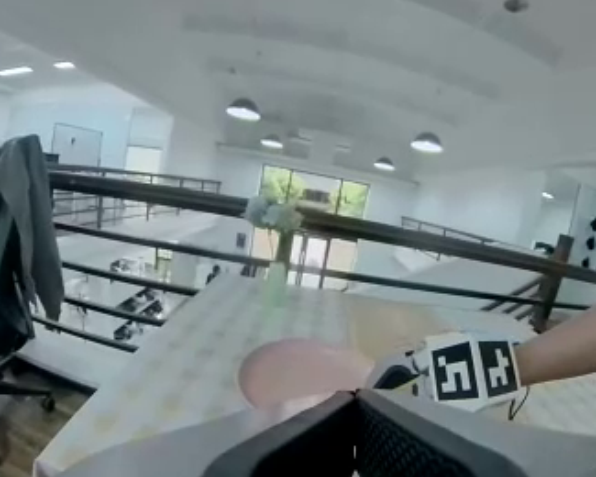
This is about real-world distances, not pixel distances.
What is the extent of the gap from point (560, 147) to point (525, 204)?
3.155ft

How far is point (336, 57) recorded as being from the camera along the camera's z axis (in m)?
3.876

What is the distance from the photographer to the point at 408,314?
0.861 m

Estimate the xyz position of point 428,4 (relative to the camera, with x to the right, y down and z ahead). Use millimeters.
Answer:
(1335, -2715, 2411)

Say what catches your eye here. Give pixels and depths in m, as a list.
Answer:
- pink plate (292, 371): 0.481 m

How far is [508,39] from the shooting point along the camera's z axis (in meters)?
2.315

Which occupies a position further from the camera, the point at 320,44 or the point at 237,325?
the point at 320,44

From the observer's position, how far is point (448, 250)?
1.035 m

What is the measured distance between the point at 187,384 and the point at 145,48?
4.834 metres

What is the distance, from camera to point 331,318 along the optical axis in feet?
2.516

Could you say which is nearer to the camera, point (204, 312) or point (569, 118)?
point (204, 312)

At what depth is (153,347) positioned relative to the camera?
506 mm

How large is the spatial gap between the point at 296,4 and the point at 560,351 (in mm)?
4291

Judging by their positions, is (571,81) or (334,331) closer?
(334,331)

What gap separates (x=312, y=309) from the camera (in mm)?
816

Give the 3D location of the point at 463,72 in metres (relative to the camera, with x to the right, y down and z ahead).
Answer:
(2.261, -2.462, 3.220)

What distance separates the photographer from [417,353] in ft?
0.912

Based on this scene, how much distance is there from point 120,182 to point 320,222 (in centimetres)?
83.4
